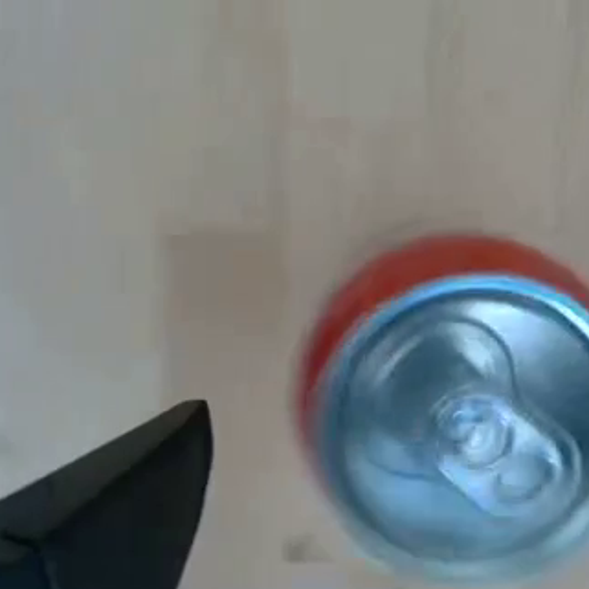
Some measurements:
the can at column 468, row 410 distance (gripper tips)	0.4 in
